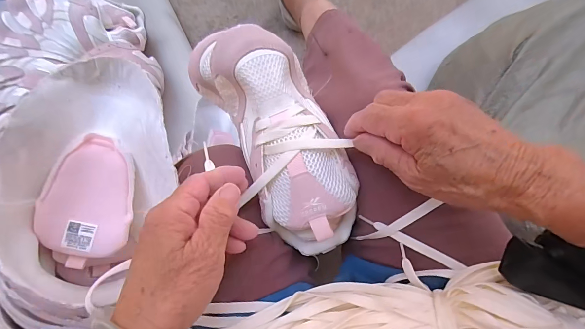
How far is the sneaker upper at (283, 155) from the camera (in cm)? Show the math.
Opposite edges: (237, 24), (330, 250)
Physical size ≈ 22.9 cm
Apparent size = sqrt((330 - 237)^2 + (250 - 24)^2) = 244 px
Focal length ≈ 320 px
Depth = focal length * physical size / apparent size = 320 * 22.9 / 244 = 30.0 cm
